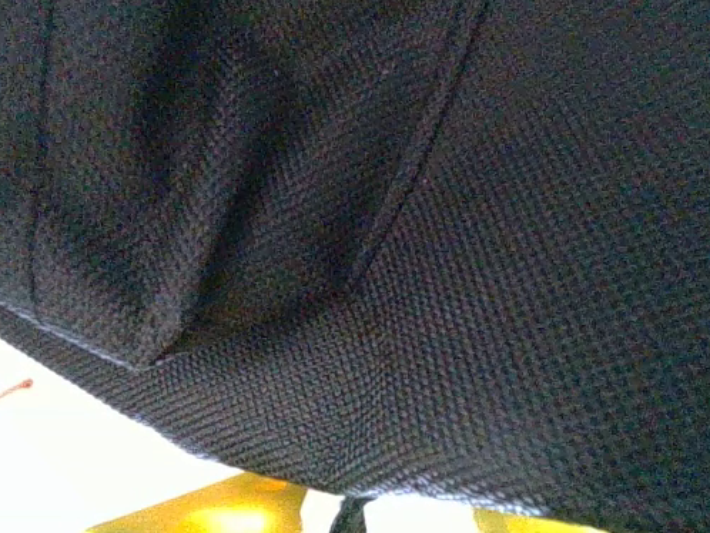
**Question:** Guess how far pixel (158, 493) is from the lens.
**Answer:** 15.3 in

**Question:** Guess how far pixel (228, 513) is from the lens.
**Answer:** 2.8 in

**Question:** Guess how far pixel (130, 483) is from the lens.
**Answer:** 16.0 in

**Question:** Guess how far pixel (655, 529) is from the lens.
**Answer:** 2.0 in

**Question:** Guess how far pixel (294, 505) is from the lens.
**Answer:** 2.9 in

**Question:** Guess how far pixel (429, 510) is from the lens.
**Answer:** 9.9 in

